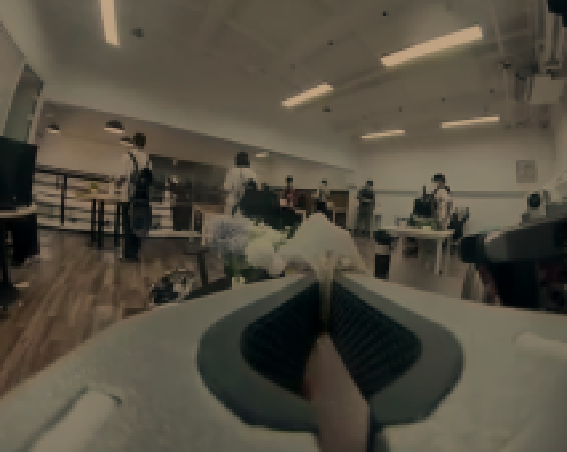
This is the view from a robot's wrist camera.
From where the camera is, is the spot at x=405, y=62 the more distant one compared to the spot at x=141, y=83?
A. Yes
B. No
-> B
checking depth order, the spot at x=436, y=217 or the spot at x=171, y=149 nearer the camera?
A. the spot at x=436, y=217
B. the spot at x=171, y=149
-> A
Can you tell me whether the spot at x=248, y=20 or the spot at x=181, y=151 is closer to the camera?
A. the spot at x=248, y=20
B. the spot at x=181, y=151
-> A
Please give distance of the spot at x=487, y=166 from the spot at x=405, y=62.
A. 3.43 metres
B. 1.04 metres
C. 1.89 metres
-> A
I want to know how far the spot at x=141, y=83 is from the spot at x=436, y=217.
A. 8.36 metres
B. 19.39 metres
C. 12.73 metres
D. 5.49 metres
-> D
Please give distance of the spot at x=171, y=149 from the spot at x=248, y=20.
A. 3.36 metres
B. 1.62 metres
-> A
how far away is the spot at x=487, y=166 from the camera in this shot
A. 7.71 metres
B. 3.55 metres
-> B
